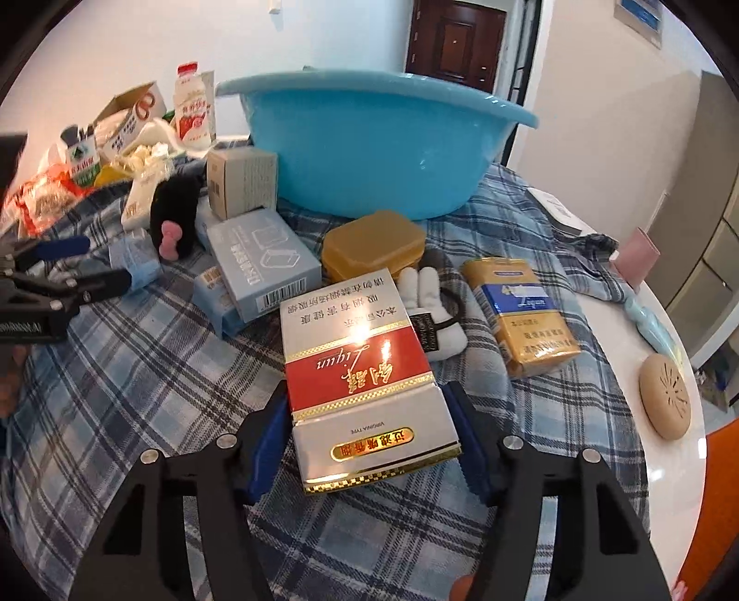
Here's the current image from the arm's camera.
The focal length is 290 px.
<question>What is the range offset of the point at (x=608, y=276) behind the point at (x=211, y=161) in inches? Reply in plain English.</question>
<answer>Taking the point at (x=211, y=161) as the reference, the point at (x=608, y=276) is farther away by 1.7 inches.</answer>
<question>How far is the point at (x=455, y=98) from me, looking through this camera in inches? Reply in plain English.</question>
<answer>From where the picture was taken, the point at (x=455, y=98) is about 4.4 inches away.</answer>
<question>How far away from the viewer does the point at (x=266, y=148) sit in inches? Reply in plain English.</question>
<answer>The range from the camera to the point at (x=266, y=148) is 7.2 inches.</answer>
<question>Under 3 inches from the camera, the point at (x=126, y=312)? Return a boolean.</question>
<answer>false</answer>
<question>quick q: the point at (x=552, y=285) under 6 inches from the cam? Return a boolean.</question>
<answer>false</answer>
